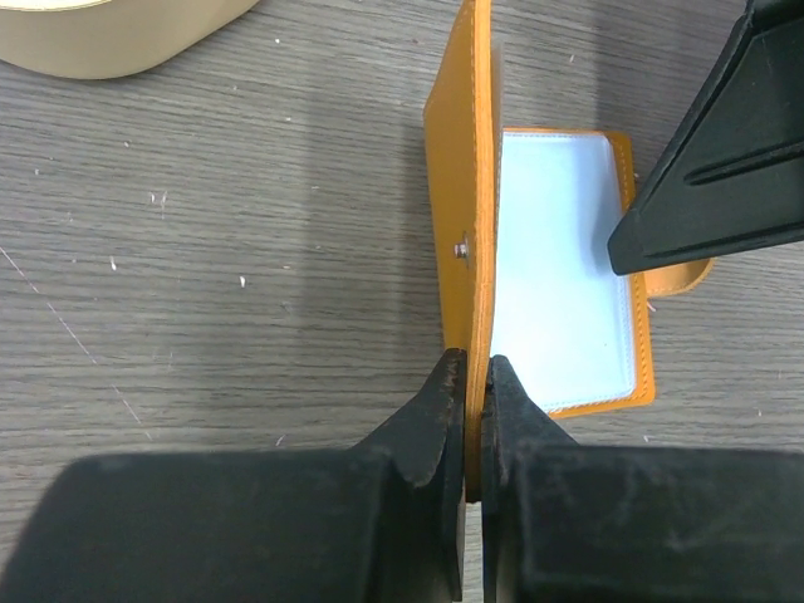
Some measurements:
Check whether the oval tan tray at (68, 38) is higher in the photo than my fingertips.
Yes
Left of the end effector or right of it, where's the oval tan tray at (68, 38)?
Left
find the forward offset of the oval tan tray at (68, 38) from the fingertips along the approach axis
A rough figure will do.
5 centimeters
